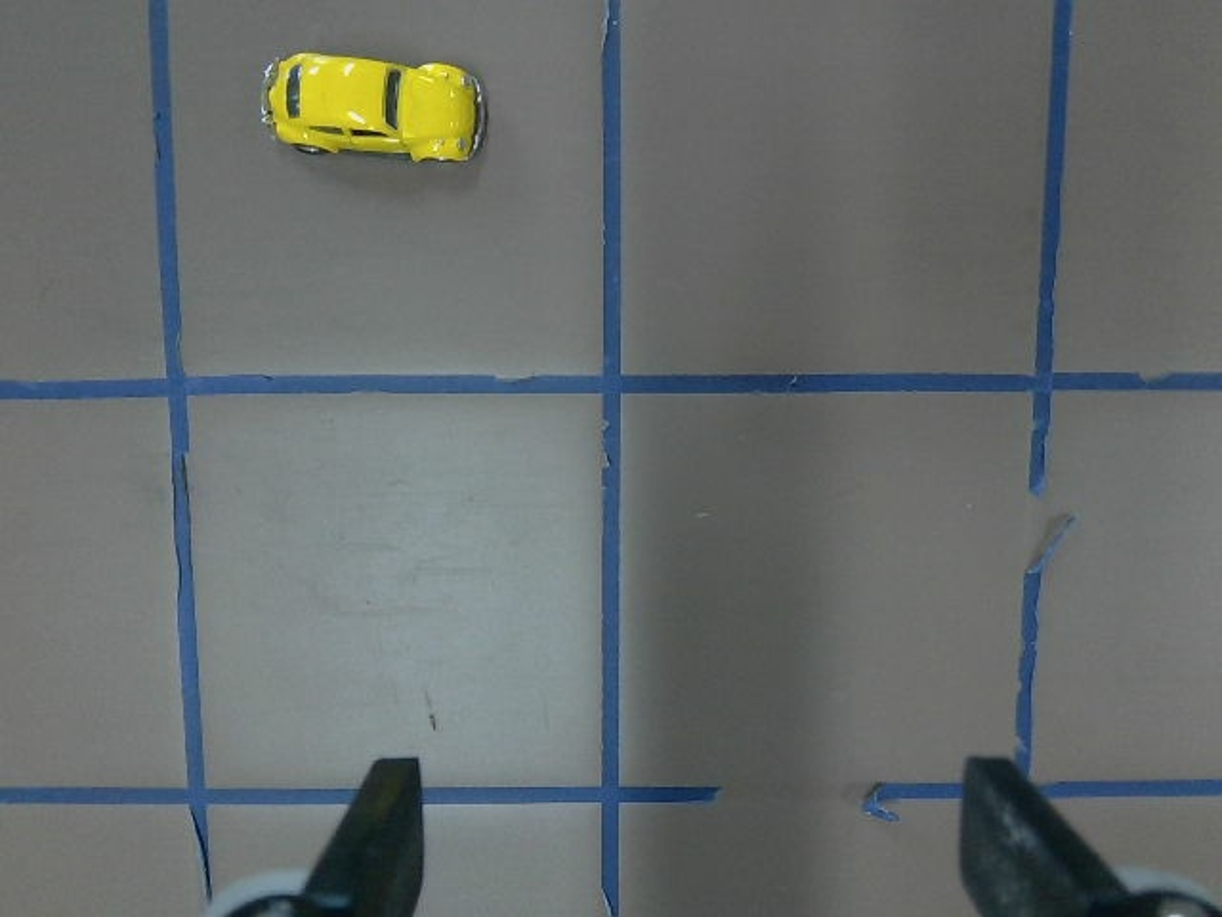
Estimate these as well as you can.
Along its longest axis, the yellow car at [329, 104] measures 11.5 cm.
The yellow car at [329, 104] is roughly 4.4 cm across.
Measured from the camera, the yellow car at [329, 104] is 44.7 cm away.
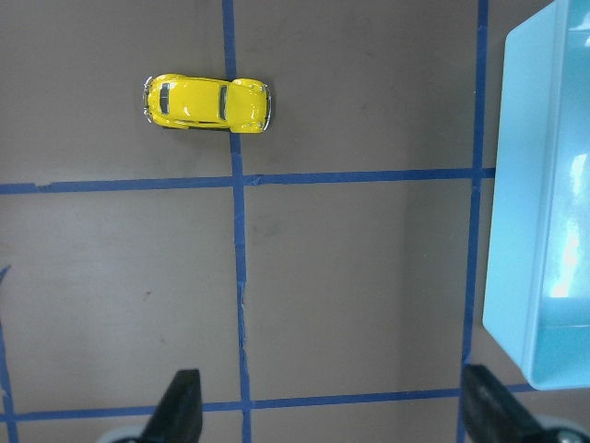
Along its longest axis, the yellow beetle car at [181, 101] measures 11.4 cm.
The yellow beetle car at [181, 101] is roughly 4.3 cm across.
Measured from the camera, the yellow beetle car at [181, 101] is 36.8 cm away.
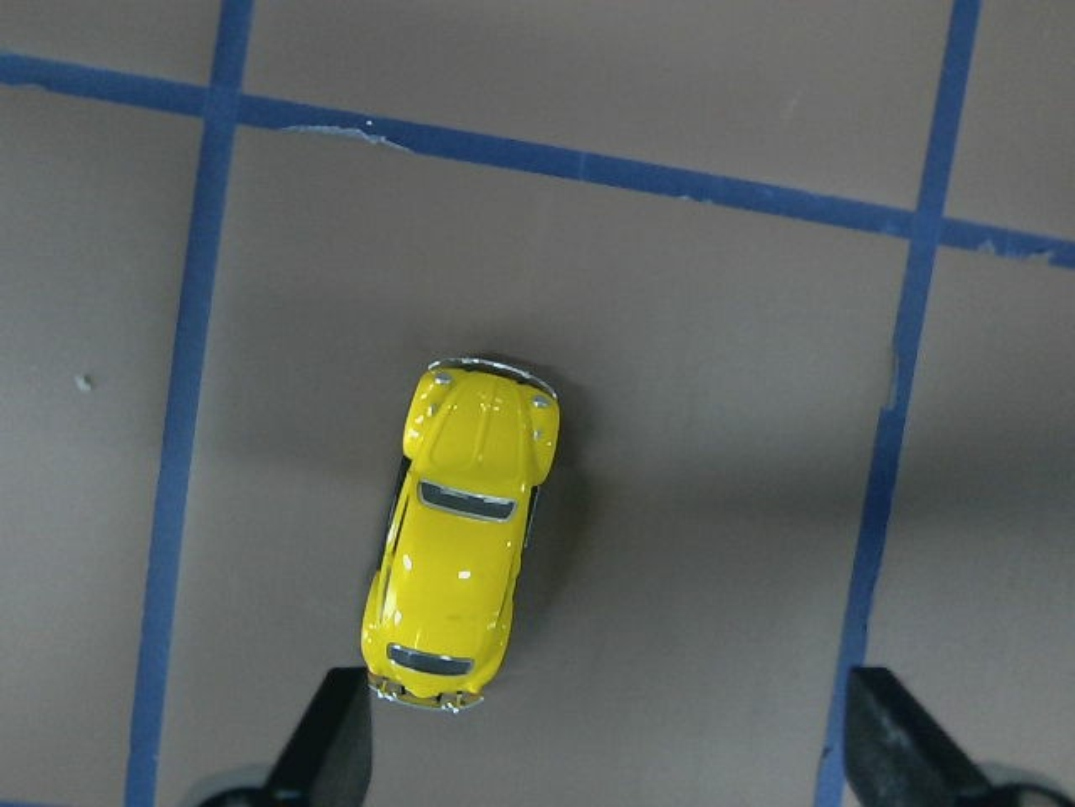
Measured from the camera, the yellow car at [482, 419] is 22.4 cm away.
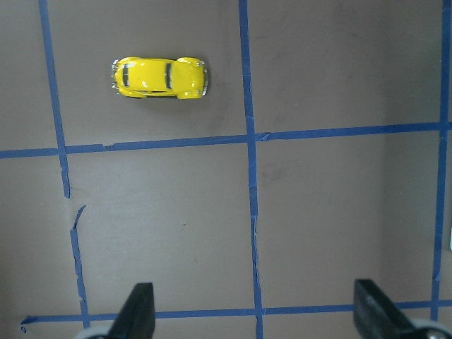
Measured from the camera, the yellow car at [138, 78] is 38.0 cm away.
